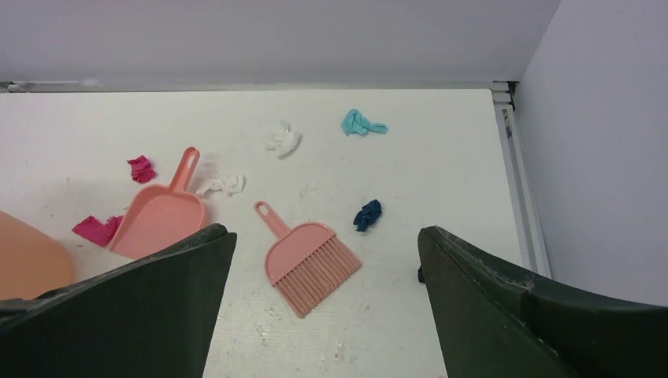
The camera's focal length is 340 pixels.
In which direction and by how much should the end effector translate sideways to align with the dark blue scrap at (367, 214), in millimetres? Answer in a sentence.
The lateral move that lines the hand up with the dark blue scrap at (367, 214) is 59 millimetres right.

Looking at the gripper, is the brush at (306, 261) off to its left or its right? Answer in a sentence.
With the gripper as reference, the brush at (306, 261) sits to the left.

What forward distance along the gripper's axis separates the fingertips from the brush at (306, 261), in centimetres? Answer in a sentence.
Projected onto the approach axis, the distance from the fingertips to the brush at (306, 261) comes to 16.6 centimetres.

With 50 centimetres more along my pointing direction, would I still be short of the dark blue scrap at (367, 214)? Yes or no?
no

